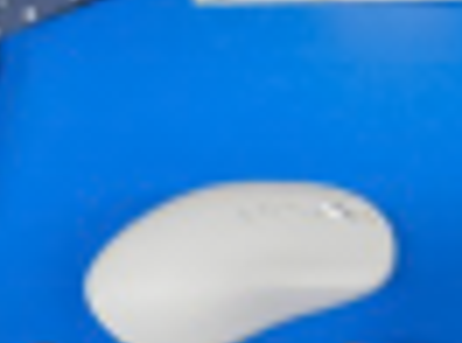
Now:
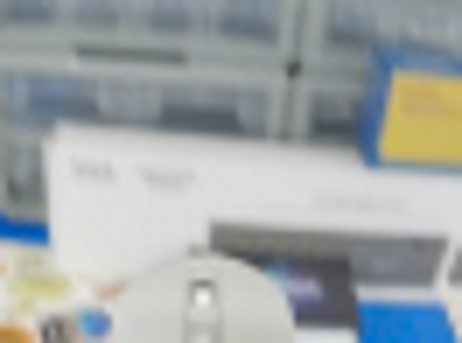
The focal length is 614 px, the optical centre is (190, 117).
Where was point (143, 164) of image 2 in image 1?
out of view
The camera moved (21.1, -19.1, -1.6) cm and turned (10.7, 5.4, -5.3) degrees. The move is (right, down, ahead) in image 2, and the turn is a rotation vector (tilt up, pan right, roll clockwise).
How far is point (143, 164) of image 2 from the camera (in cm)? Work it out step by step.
In image 1: out of view, so can't triangulate
Depth ≈ 50.8 cm
